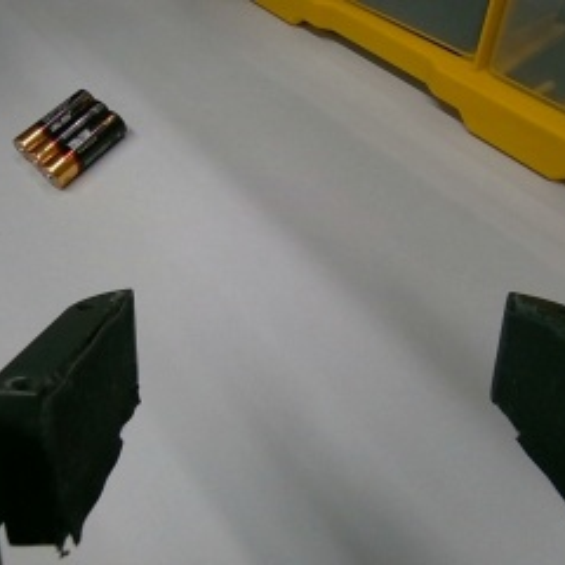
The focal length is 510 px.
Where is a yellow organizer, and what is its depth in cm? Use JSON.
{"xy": [535, 121], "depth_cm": 22.6}
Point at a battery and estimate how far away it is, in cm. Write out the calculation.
Position in the image: (104, 130)
Edge pixels: (50, 179), (119, 118)
Size in the image = sqrt((119 - 50)^2 + (179 - 118)^2) = 92 px
Actual size ≈ 4.8 cm
Distance = focal length * actual size / size in the image = 510 * 4.8 / 92 = 26.6 cm
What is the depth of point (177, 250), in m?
0.23
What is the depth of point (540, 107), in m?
0.23
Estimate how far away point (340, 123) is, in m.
0.27
